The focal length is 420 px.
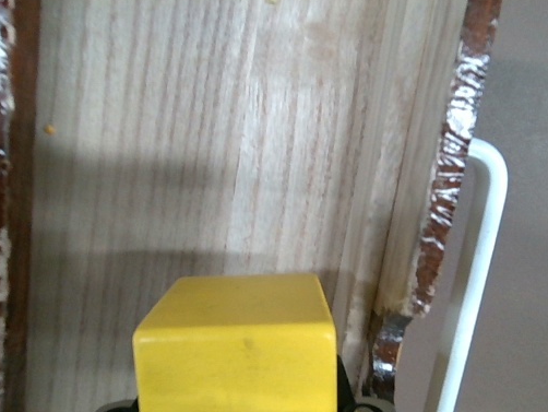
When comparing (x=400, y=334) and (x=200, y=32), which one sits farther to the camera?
(x=200, y=32)

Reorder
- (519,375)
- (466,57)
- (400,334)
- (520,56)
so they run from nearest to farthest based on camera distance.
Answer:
(466,57), (400,334), (520,56), (519,375)

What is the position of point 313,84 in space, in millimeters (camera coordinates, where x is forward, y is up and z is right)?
(188, 53, 18)

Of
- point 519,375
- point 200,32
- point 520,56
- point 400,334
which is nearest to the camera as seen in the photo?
point 400,334

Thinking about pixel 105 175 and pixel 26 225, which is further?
pixel 105 175

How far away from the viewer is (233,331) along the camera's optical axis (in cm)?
10.6

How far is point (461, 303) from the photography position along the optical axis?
6.63 inches

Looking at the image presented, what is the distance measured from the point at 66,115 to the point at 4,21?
9.0cm

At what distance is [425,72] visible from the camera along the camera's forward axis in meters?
0.14

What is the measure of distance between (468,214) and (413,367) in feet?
0.64

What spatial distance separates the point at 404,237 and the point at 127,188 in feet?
0.42

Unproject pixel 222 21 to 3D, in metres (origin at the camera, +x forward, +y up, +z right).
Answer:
(0.185, 0.080, -0.022)

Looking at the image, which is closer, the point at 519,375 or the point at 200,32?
the point at 200,32

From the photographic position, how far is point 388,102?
0.496ft

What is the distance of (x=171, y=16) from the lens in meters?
0.19

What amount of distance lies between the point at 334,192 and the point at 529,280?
20.8 cm

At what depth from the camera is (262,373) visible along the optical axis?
0.348ft

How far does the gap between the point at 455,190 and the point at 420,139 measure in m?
0.02

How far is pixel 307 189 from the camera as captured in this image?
19.4 cm

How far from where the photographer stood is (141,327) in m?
0.11

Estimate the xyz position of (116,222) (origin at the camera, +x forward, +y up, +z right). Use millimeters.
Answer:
(198, -8, -74)

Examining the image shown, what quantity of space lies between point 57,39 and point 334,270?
0.16m

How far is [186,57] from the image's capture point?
0.616ft
